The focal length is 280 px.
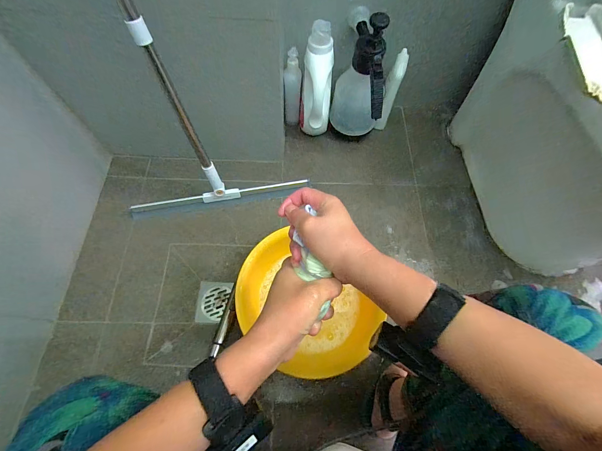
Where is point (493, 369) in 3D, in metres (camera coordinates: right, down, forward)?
(0.150, 0.112, 0.218)

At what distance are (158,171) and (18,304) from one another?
43.5 centimetres

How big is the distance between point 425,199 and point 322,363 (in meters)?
0.543

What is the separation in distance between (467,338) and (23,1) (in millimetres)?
888

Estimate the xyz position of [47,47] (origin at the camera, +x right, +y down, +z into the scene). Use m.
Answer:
(-0.542, -0.383, 0.593)

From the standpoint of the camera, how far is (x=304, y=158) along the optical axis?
86.1cm

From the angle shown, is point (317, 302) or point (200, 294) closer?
point (317, 302)

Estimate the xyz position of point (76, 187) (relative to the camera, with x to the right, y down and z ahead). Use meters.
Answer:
(-0.583, -0.100, 0.721)

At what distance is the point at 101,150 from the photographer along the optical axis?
776mm

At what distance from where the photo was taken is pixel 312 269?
308 mm

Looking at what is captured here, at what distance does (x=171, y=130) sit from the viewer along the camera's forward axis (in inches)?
31.84

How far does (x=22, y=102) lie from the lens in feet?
1.890

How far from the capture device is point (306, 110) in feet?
2.580

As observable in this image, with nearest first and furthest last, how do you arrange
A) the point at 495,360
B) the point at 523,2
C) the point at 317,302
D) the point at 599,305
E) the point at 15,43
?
the point at 495,360 < the point at 317,302 < the point at 15,43 < the point at 523,2 < the point at 599,305

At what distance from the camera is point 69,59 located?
63.5cm

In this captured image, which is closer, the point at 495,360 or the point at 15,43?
the point at 495,360

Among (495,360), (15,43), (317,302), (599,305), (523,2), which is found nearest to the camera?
(495,360)

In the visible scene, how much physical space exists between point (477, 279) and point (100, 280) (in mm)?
950

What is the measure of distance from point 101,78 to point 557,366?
97.3 centimetres

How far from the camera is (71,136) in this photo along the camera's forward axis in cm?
69.2

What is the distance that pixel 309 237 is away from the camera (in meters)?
0.299

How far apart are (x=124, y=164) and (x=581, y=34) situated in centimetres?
104.6

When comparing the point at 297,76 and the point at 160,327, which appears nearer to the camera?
the point at 160,327
